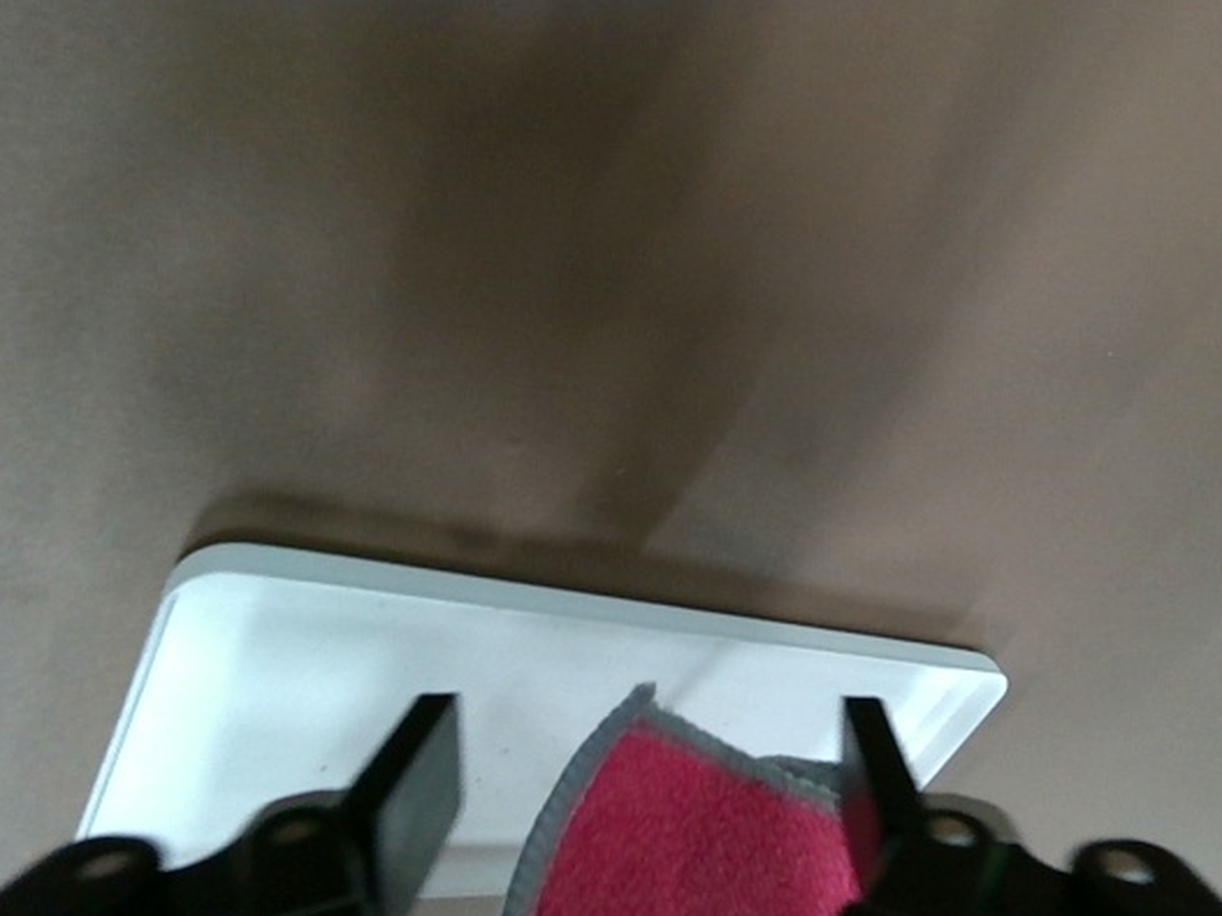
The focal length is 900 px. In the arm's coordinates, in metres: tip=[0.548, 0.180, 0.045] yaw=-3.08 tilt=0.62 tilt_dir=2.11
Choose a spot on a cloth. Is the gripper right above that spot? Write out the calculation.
Cloth: at (701, 847)
Where the gripper would land: (651, 732)
Offset right in the picture ≈ 0.001 m
Offset up in the picture ≈ 0.004 m
Picture right, in the arm's axes = (cos(yaw), sin(yaw)) = (cos(-3.08), sin(-3.08)) = (-0.998, -0.062)
Picture up, in the arm's axes = (-sin(yaw), cos(yaw)) = (0.062, -0.998)
Move = offset right * picture right + offset up * picture up = 0.001 * (-0.998, -0.062) + 0.004 * (0.062, -0.998) = (-0.001, -0.004) m
Target = tip + move = (0.548, 0.180) + (-0.001, -0.004) = (0.547, 0.176) m
Length of the move = sqrt((-0.001)^2 + (-0.004)^2) = 0.004 m
Lined up (within 0.02 m)? 0.004 < 0.02, so yes
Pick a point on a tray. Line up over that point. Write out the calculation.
Tray: at (309, 638)
Where the gripper would land: (651, 732)
Offset right in the picture ≈ -0.061 m
Offset up in the picture ≈ 0.000 m
Picture right, in the arm's axes = (cos(yaw), sin(yaw)) = (cos(-3.08), sin(-3.08)) = (-0.998, -0.062)
Picture up, in the arm's axes = (-sin(yaw), cos(yaw)) = (0.062, -0.998)
Move = offset right * picture right + offset up * picture up = -0.061 * (-0.998, -0.062) + 0.000 * (0.062, -0.998) = (0.061, 0.004) m
Target = tip + move = (0.548, 0.180) + (0.061, 0.004) = (0.609, 0.184) m
Length of the move = sqrt(0.061^2 + 0.004^2) = 0.061 m
Lined up before the move (within 0.02 m)? 0.061 >= 0.02, so no
